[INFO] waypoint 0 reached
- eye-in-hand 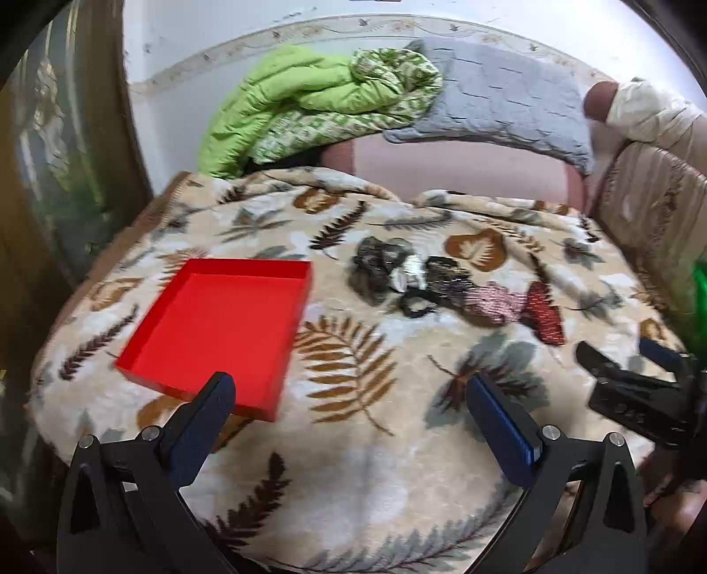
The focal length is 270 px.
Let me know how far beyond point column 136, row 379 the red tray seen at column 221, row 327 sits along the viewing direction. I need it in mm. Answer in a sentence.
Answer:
Subtracting the depth of point column 136, row 379 from that of the red tray seen at column 221, row 327 gives 90 mm.
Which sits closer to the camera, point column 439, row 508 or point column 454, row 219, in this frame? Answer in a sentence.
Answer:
Looking at point column 439, row 508 and point column 454, row 219, what sits nearer the lens is point column 439, row 508.
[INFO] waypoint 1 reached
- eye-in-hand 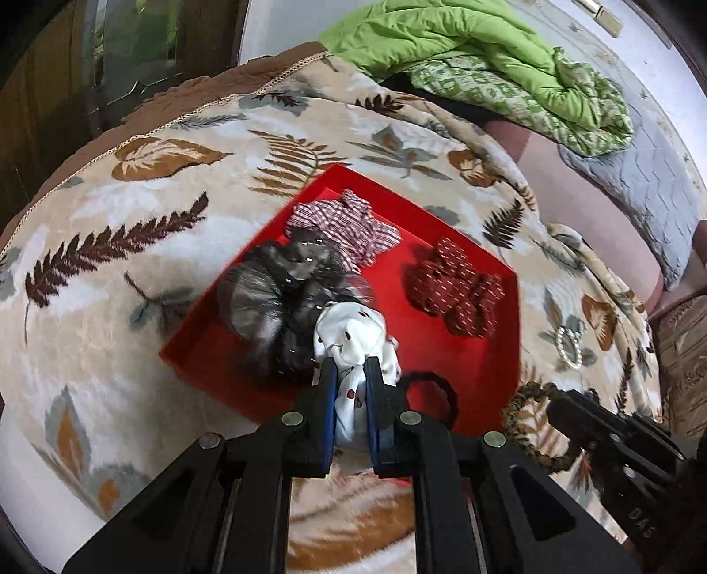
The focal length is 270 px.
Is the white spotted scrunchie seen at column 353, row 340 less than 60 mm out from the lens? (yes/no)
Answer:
no
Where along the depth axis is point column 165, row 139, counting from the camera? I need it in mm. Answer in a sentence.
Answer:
Relative to the camera, point column 165, row 139 sits at a depth of 251 mm.
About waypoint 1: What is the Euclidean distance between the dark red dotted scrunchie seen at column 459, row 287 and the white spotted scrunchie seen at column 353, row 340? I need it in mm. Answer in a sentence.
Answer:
The white spotted scrunchie seen at column 353, row 340 lies at a distance from the dark red dotted scrunchie seen at column 459, row 287 of about 139 mm.
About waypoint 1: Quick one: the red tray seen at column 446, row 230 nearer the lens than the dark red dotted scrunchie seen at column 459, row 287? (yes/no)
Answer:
no
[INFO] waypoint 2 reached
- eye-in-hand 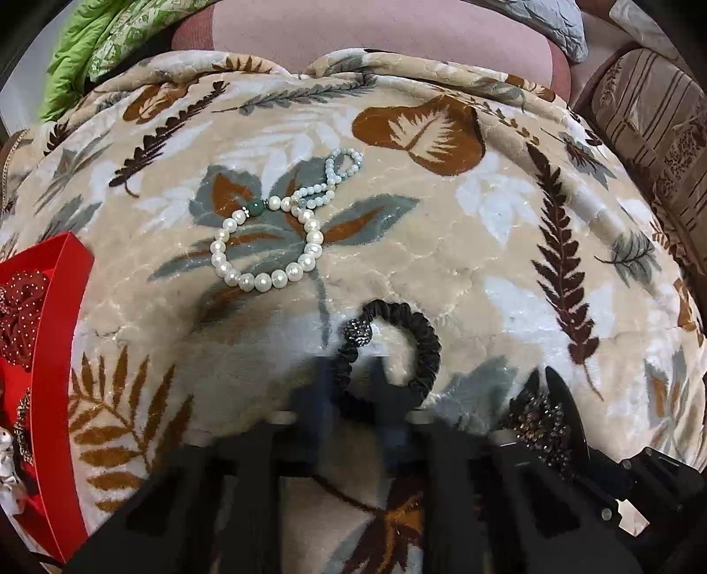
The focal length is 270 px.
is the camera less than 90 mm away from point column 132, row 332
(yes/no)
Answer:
no
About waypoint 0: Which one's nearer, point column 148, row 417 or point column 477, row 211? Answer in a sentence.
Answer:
Of point column 148, row 417 and point column 477, row 211, nearest the camera position is point column 148, row 417.
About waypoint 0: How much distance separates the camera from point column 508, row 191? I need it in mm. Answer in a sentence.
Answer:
The image puts point column 508, row 191 at a depth of 603 mm.
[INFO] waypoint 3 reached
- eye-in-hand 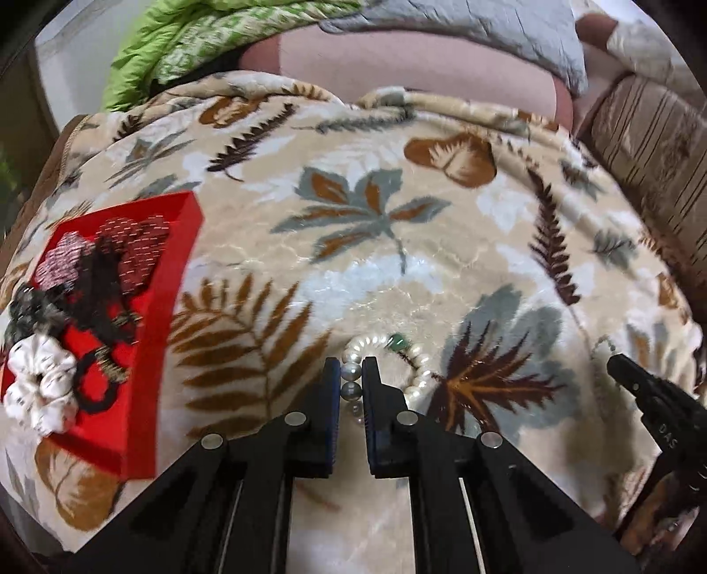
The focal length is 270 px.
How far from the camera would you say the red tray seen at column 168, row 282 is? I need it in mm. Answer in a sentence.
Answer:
The depth at the red tray seen at column 168, row 282 is 170 mm.
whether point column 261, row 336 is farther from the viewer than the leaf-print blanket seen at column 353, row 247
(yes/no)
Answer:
no
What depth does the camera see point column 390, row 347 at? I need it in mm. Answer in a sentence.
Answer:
Relative to the camera, point column 390, row 347 sits at a depth of 174 mm.
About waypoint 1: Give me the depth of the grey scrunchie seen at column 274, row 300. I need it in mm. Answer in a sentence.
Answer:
The camera sees the grey scrunchie seen at column 274, row 300 at a depth of 148 mm.
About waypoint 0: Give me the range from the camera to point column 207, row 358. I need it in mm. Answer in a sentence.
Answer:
From where the picture was taken, point column 207, row 358 is about 305 mm away.
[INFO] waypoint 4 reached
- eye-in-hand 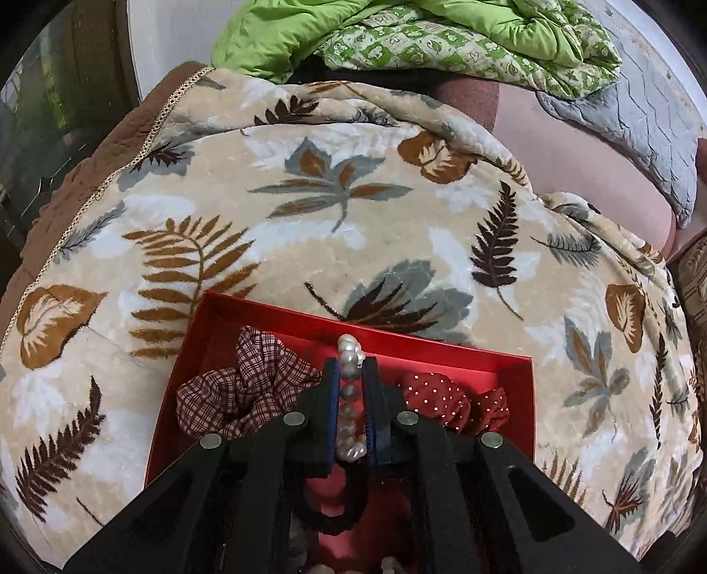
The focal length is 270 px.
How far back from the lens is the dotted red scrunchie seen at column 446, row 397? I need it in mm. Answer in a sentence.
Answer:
Relative to the camera, the dotted red scrunchie seen at column 446, row 397 sits at a depth of 145 mm.
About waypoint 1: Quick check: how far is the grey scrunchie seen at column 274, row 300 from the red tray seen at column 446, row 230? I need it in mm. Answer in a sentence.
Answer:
Measured in 3D, the distance from the grey scrunchie seen at column 274, row 300 to the red tray seen at column 446, row 230 is 195 mm.
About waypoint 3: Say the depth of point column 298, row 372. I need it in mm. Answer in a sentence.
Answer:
Point column 298, row 372 has a depth from the camera of 162 mm.
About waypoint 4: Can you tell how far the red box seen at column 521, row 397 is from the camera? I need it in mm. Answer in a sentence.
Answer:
Relative to the camera, the red box seen at column 521, row 397 sits at a depth of 160 mm.
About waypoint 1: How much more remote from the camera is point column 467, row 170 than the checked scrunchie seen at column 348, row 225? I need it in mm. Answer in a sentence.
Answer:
The distance from the camera to point column 467, row 170 exceeds that to the checked scrunchie seen at column 348, row 225 by 233 mm.
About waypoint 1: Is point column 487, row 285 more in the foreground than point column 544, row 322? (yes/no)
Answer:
yes
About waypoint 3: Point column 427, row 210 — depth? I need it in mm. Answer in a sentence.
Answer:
In camera coordinates, point column 427, row 210 has a depth of 247 mm.
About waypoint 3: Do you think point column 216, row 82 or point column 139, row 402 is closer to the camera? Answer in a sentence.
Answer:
Of point column 216, row 82 and point column 139, row 402, the camera is closer to point column 139, row 402.
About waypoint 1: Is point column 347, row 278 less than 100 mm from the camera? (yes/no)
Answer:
no
